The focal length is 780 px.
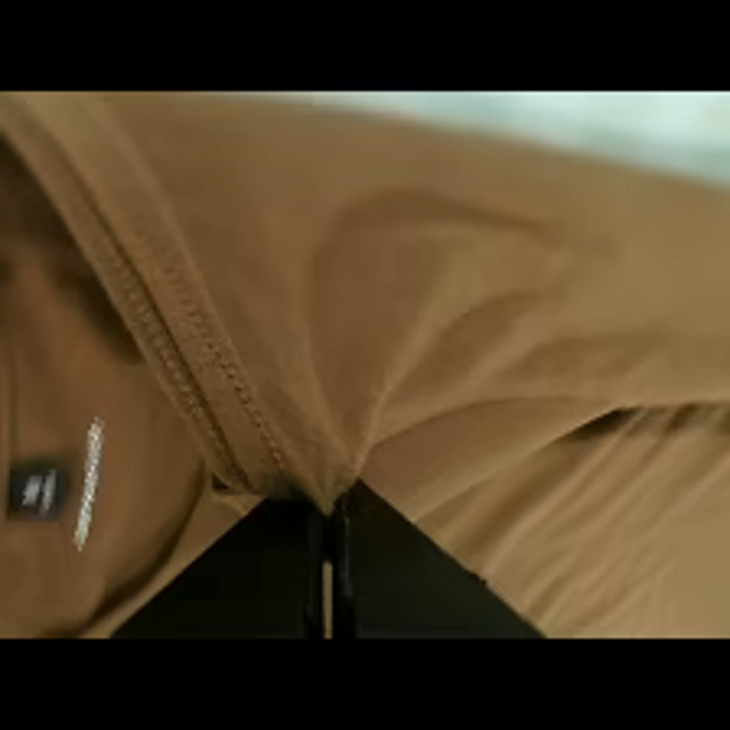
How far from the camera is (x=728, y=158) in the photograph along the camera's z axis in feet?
1.16

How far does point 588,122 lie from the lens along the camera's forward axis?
0.973 feet

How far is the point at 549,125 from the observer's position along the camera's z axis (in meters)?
0.28

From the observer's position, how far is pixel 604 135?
303 millimetres

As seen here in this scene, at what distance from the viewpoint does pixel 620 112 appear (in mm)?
306
